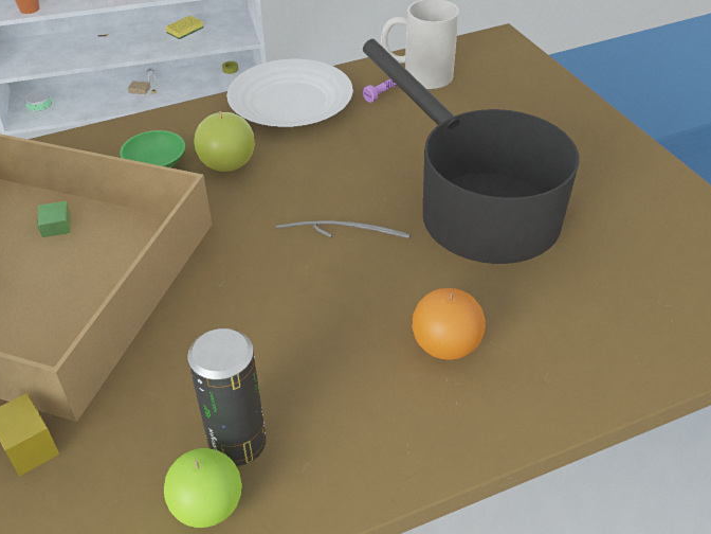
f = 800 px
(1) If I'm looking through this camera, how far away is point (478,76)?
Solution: 47.1 in.
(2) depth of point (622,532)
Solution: 62.9 in.
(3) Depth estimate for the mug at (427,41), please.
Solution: 44.2 in.
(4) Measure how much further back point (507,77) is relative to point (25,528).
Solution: 20.3 in.
